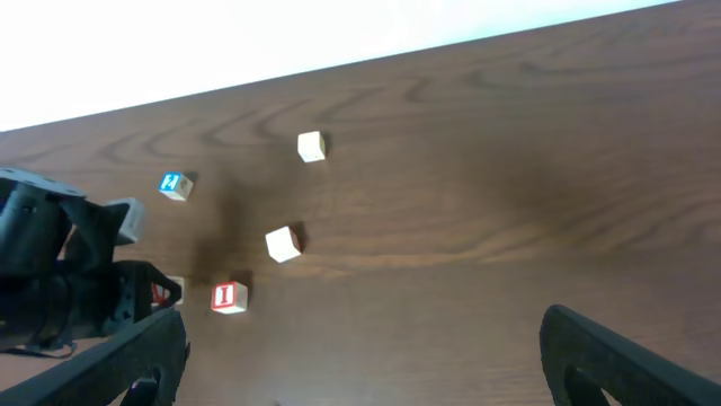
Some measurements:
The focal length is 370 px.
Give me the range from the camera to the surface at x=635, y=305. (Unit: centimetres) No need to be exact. About 36 cm.
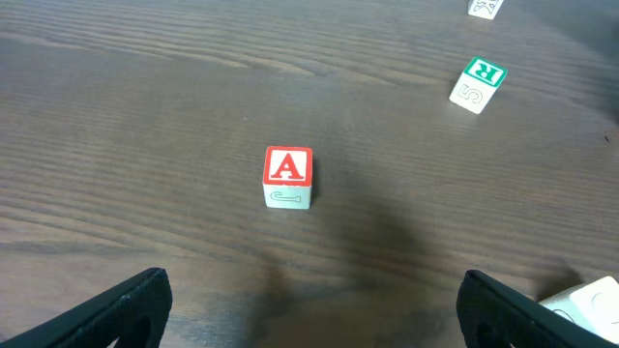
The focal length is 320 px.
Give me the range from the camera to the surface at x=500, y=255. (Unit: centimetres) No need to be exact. About 20 cm.
